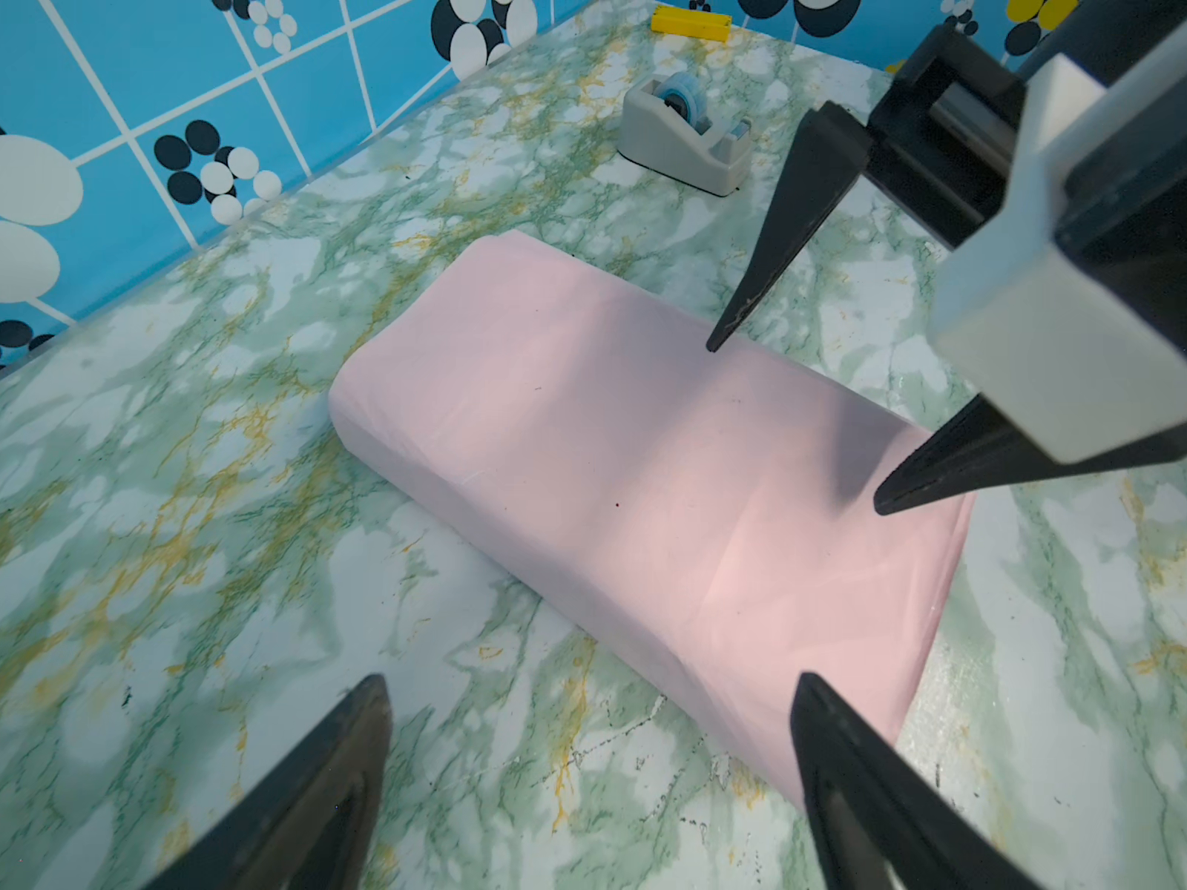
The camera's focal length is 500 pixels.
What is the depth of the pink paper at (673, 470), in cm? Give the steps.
Physical size ~ 27.4 cm
Edges: (435, 281), (922, 667)
Size in pixels = sqrt((922 - 435)**2 + (667 - 281)**2) = 621 px
Depth = focal length * physical size / size in pixels = 500 * 27.4 / 621 = 22.1 cm
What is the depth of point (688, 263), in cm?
40.1
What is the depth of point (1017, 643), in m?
0.253
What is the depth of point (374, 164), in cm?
48.3
